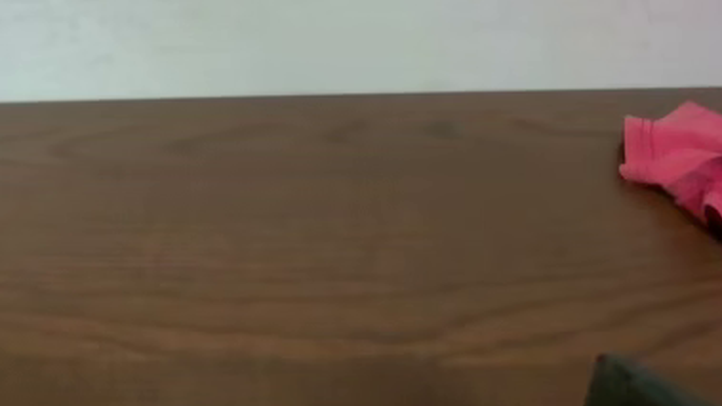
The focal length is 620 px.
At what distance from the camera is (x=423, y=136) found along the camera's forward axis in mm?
527

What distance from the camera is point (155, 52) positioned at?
569 mm

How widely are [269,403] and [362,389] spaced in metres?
0.046

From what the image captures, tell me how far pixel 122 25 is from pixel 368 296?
1.216ft

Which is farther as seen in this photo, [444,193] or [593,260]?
[444,193]

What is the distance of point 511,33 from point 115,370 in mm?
435

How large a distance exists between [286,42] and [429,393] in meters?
0.369

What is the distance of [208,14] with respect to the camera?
21.68 inches

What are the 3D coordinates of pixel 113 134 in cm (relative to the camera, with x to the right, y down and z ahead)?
(-22.1, -6.1, 52.6)

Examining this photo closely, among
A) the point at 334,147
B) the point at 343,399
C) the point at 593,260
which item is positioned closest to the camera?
the point at 343,399

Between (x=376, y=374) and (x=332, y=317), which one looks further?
(x=332, y=317)

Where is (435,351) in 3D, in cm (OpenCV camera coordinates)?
(3.7, 7.6, 32.8)

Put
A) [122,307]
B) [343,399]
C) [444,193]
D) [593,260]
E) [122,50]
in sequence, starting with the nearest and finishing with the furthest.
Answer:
[343,399] < [122,307] < [593,260] < [444,193] < [122,50]

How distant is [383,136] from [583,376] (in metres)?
0.266

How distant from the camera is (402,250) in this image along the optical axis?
15.67 inches

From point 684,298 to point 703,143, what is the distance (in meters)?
0.134

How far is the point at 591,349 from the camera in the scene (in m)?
0.332

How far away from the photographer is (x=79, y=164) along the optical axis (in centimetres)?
47.9

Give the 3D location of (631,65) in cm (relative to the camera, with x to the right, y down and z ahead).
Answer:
(23.7, -12.2, 58.0)

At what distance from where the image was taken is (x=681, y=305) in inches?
14.30

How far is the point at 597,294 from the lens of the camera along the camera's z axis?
1.213ft

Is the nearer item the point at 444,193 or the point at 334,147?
the point at 444,193

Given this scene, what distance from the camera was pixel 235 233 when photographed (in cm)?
40.7
